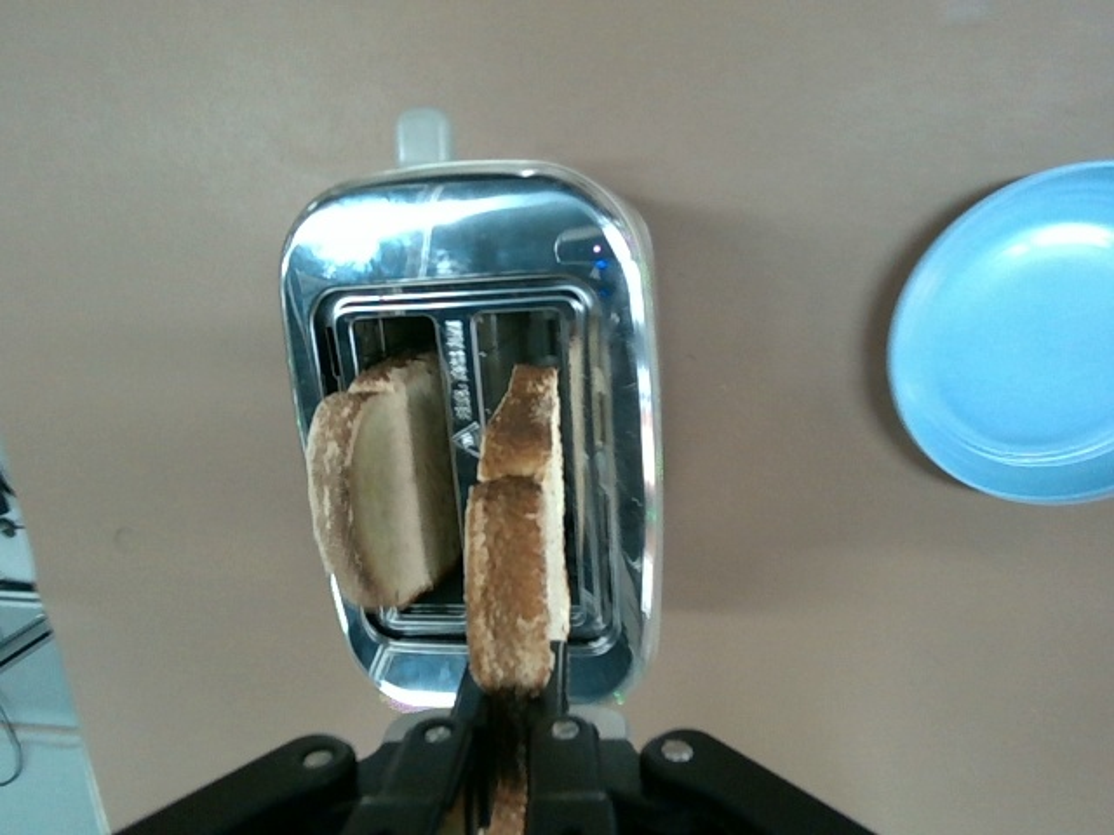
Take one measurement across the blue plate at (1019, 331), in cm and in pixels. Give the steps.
Physical size ~ 18.6 cm
Edges: (999, 190), (999, 496)
Size in pixels = 496 - 190 = 306 px
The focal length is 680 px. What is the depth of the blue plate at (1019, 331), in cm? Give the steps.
Distance from the camera = focal length * physical size / size in pixels = 680 * 18.6 / 306 = 41.3 cm
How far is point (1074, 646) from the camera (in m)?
0.465
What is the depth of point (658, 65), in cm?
39.6
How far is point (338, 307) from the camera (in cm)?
27.4
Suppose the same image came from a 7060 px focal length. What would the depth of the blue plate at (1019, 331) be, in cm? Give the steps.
Distance from the camera = focal length * physical size / size in pixels = 7060 * 18.6 / 306 = 429.1 cm
